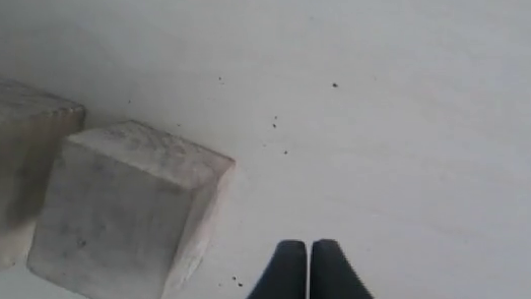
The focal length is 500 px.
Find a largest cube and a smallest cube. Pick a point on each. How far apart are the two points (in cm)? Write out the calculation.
Largest cube: pixel (26, 121), depth ≈ 14.4 cm
Smallest cube: pixel (123, 234), depth ≈ 13.2 cm
Gap across the image ≈ 4.4 cm
Depth gap = 14.4 - 13.2 = 1.2 cm
Straight-line distance = sqrt(gap across the image^2 + depth gap^2) = sqrt(4.4^2 + 1.2^2) = 4.6 cm
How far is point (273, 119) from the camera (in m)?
0.16
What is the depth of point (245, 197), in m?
0.17
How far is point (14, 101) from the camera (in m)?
0.15
